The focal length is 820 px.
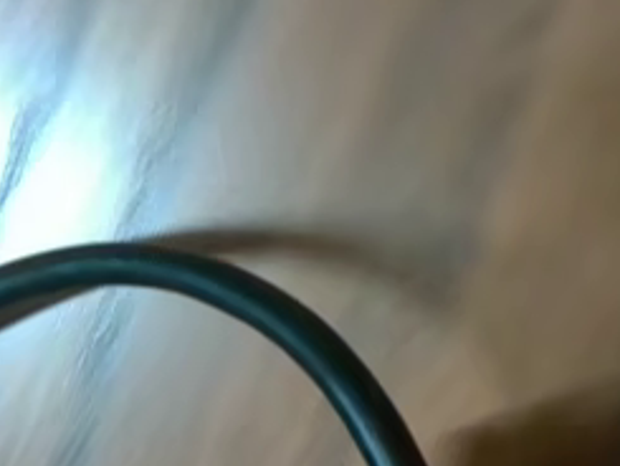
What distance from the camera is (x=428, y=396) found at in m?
0.107

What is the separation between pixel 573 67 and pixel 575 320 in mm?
33

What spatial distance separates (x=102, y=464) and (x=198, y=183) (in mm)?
37

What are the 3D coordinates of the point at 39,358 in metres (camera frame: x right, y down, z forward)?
(-0.032, 0.015, 0.108)

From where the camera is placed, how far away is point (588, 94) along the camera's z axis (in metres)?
0.102

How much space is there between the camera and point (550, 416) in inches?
4.15

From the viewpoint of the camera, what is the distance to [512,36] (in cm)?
10.2

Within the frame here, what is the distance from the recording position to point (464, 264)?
10.5 cm

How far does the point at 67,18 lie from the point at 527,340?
6.9 cm

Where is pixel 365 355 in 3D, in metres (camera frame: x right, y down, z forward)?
(0.007, 0.016, 0.106)

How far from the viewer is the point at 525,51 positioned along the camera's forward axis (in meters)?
0.102

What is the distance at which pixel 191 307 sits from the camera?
10.5cm

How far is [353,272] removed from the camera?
0.347ft

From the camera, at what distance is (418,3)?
0.102 m

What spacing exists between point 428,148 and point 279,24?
0.024 m

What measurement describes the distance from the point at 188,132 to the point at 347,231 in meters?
0.023

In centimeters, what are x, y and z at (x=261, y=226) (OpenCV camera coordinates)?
(-0.5, -0.1, 10.6)
